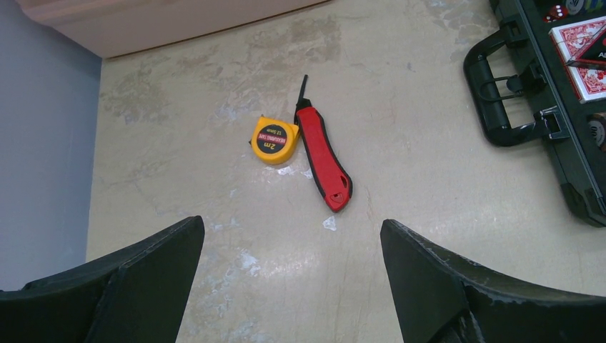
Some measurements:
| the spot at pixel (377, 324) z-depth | 33.5 cm |
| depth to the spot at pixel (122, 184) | 44.2 cm |
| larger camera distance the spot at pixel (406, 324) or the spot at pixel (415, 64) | the spot at pixel (415, 64) |
